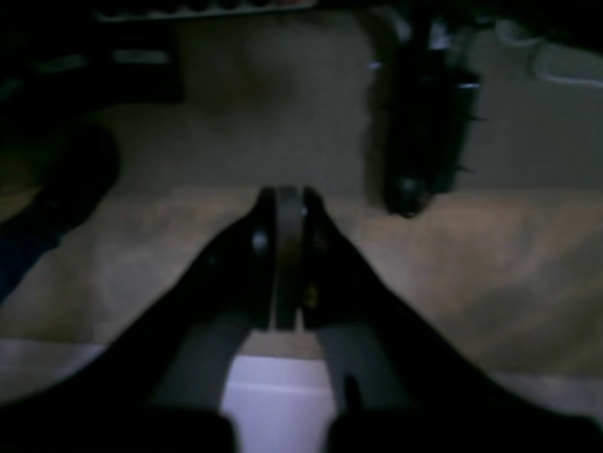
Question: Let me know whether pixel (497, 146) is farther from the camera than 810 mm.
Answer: No.

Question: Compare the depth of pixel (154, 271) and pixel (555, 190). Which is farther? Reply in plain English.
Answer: In terms of distance to the camera, between pixel (154, 271) and pixel (555, 190) the larger belongs to pixel (154, 271).

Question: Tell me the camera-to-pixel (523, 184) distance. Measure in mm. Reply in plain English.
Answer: Pixel (523, 184) is at a depth of 646 mm.

